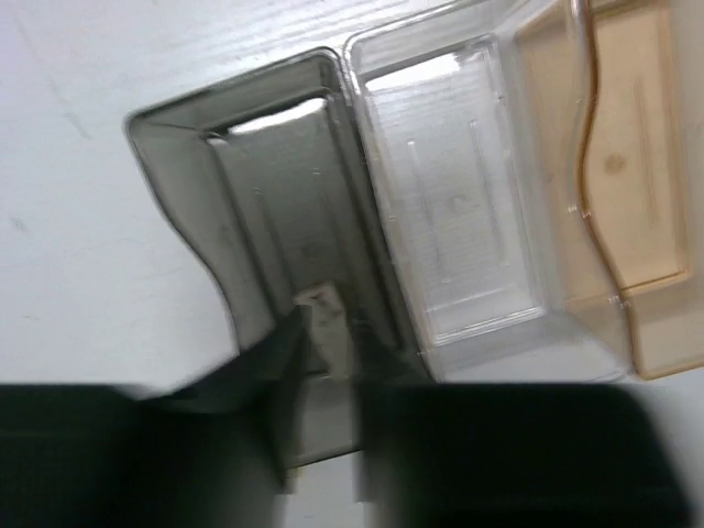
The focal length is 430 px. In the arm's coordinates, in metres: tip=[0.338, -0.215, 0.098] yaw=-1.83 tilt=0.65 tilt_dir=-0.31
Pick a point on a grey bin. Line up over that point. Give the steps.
Grey bin: at (264, 187)
Spot straight below the gripper: (328, 262)
Offset right in the picture ≈ -0.032 m
Offset up in the picture ≈ 0.040 m
Picture right, in the arm's axes = (cos(yaw), sin(yaw)) = (cos(-1.83), sin(-1.83)) = (-0.256, -0.967)
Picture up, in the arm's axes = (-sin(yaw), cos(yaw)) = (0.967, -0.256)
Move = offset right × picture right + offset up × picture up = -0.032 × (-0.256, -0.967) + 0.040 × (0.967, -0.256) = (0.047, 0.021) m
New position = tip + move = (0.338, -0.215) + (0.047, 0.021) = (0.385, -0.194) m
Length of the move = √(0.047² + 0.021²) = 0.051 m
Lined up before moving (within 0.02 m)? 0.051 ≥ 0.02, so no
